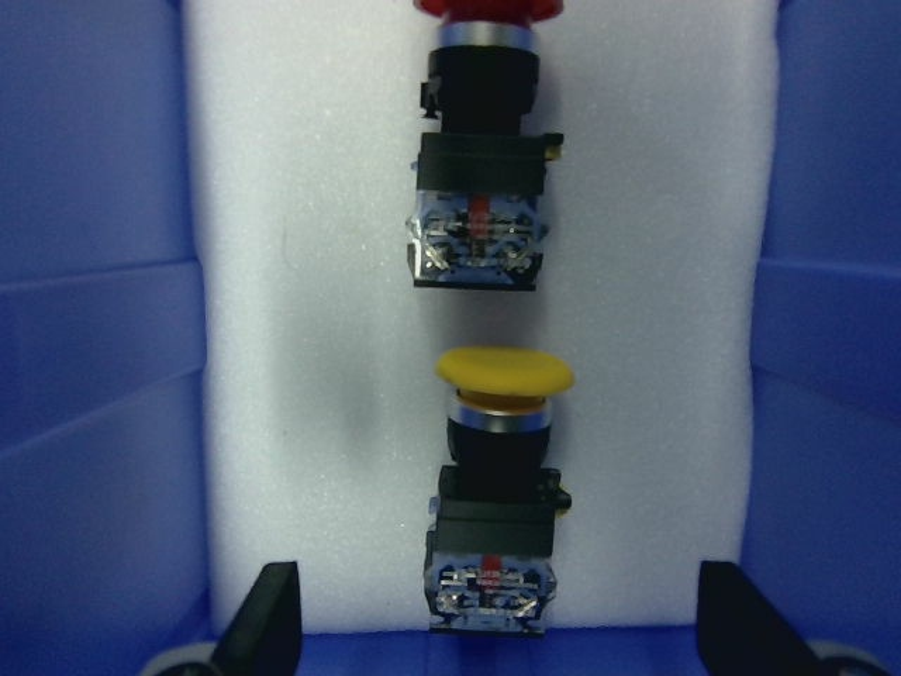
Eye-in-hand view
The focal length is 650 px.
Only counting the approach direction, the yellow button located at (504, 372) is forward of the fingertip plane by 23 millimeters.
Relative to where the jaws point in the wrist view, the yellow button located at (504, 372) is 47 millimeters up.
